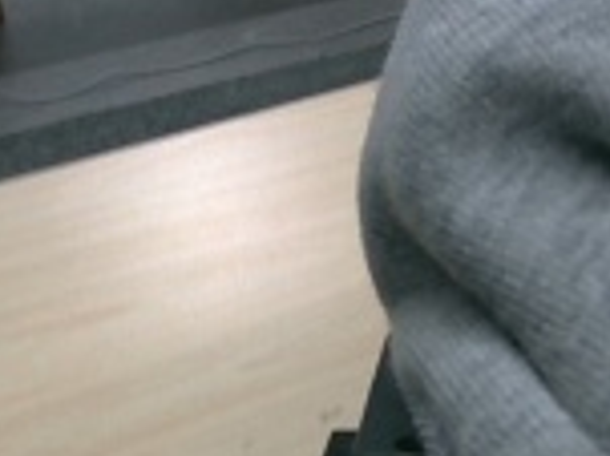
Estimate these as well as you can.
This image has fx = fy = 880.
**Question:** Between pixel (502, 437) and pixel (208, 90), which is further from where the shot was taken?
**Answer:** pixel (208, 90)

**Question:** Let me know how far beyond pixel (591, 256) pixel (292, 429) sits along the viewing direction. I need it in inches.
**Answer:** 10.6

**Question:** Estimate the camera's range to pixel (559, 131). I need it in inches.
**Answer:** 2.8

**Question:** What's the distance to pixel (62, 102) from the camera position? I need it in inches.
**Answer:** 69.2

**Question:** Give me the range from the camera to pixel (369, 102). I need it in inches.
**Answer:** 19.3

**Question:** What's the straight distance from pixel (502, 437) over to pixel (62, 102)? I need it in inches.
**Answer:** 69.5

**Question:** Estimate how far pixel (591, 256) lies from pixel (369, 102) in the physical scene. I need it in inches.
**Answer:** 16.8

